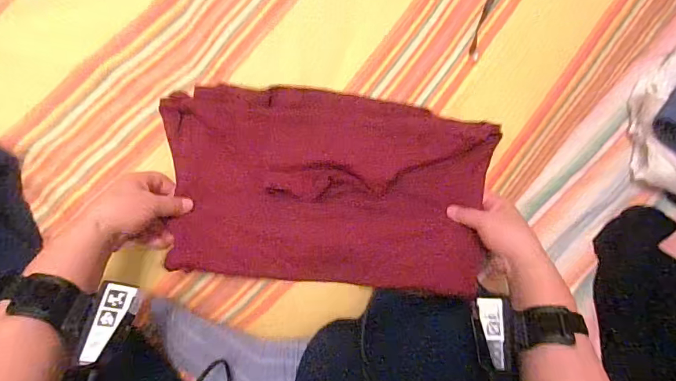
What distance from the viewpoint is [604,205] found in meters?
0.559

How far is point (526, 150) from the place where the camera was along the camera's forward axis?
540 mm

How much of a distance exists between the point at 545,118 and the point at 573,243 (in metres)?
0.174

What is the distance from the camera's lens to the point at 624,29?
21.75 inches

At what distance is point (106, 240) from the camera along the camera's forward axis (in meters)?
0.379

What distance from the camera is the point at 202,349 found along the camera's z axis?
0.465m

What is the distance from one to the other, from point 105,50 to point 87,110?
0.240ft

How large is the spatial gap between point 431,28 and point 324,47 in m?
0.138

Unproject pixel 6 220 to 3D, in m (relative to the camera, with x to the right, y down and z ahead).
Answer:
(-0.361, 0.033, 0.443)

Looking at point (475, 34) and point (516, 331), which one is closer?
point (516, 331)

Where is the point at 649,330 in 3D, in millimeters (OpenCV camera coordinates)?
(448, 201, 585)

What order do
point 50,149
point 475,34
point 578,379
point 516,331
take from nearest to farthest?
point 578,379 < point 516,331 < point 50,149 < point 475,34

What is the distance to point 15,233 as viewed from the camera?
17.46 inches

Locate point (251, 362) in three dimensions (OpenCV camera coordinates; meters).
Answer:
(-0.103, 0.203, 0.482)

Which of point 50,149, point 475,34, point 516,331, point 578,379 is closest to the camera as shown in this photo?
point 578,379

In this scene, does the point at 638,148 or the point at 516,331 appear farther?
the point at 638,148

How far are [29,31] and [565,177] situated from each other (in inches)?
27.08

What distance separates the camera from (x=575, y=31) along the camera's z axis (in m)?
0.545

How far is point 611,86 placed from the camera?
22.32 inches

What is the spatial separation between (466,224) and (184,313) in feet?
1.118

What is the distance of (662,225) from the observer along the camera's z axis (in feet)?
1.840

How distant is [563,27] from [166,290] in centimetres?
61.4

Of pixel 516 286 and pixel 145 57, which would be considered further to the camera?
pixel 145 57
